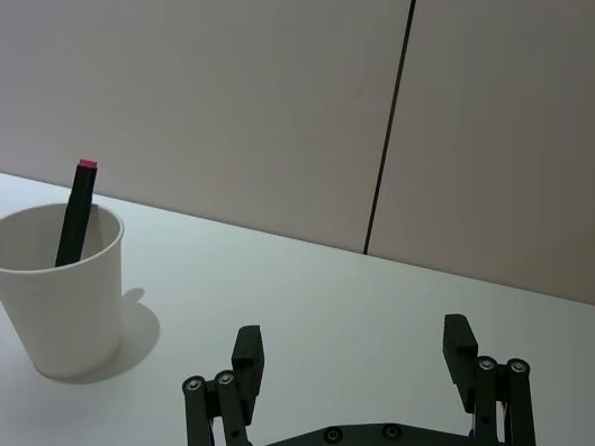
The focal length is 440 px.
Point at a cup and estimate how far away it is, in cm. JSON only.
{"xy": [59, 291], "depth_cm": 29.3}
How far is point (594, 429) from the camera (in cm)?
37.3
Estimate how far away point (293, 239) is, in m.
0.55
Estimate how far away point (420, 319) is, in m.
0.45
